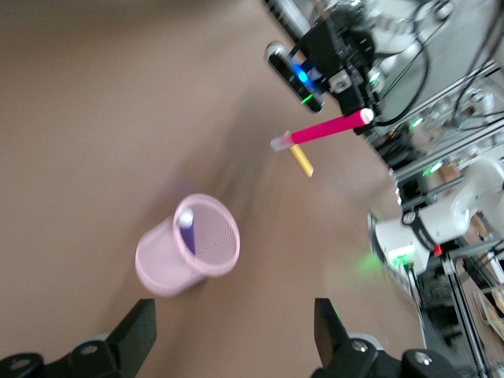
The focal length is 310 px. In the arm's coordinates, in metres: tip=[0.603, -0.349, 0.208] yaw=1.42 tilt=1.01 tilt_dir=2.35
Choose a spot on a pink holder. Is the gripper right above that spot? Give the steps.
Pink holder: pixel (167, 265)
Spot straight below the gripper: (87, 361)
Error right in the image ≈ 0.036 m
Error up in the image ≈ 0.089 m
Image right, in the arm's axes = (cos(yaw), sin(yaw)) = (cos(1.42), sin(1.42)) = (0.150, 0.989)
Image up, in the arm's axes = (-sin(yaw), cos(yaw)) = (-0.989, 0.150)
Move = error right × image right + error up × image up = 0.036 × (0.150, 0.989) + 0.089 × (-0.989, 0.150) = (-0.083, 0.049) m
Target = tip + move = (0.603, -0.349) + (-0.083, 0.049) = (0.520, -0.300) m
Distance to move = √((-0.083)² + 0.049²) = 0.096 m
Lined up (within 0.02 m)? 0.096 ≥ 0.02, so no
